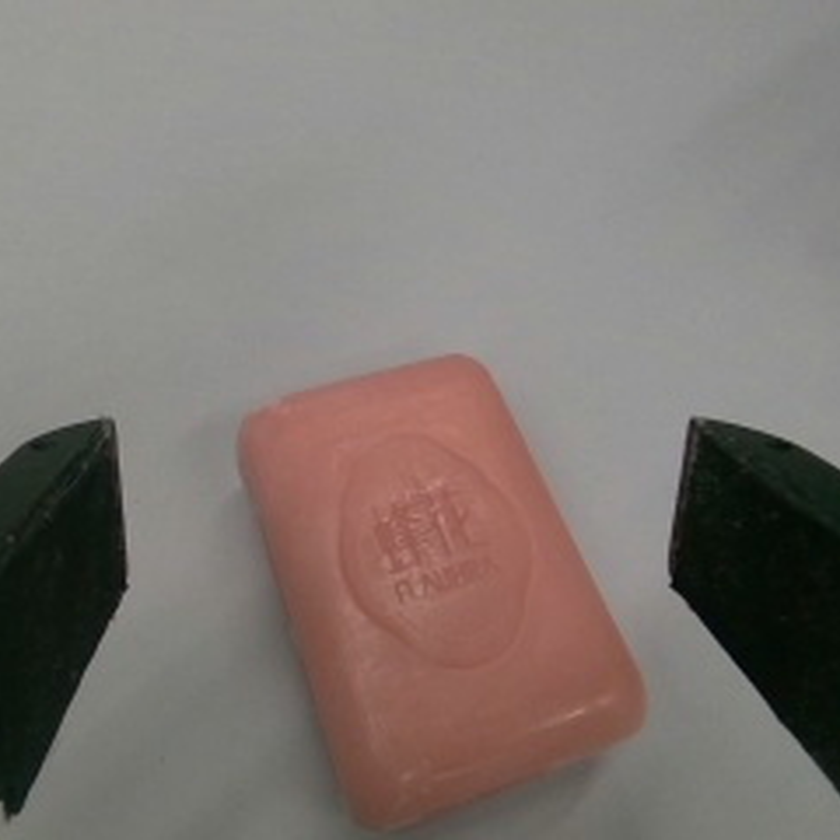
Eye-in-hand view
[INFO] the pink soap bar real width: 5.0 cm
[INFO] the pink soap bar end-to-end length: 7.4 cm
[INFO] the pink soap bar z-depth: 12.0 cm
